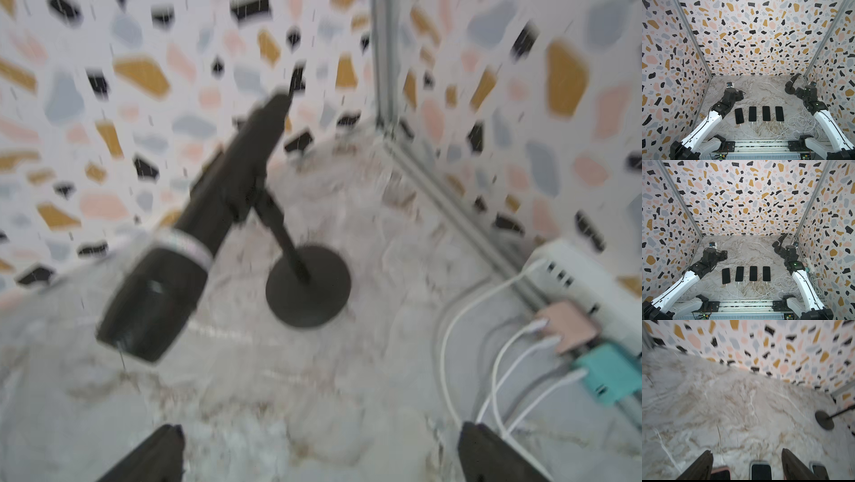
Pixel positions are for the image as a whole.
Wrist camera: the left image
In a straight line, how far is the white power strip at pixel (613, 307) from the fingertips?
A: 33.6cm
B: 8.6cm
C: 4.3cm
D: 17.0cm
A: 33.6cm
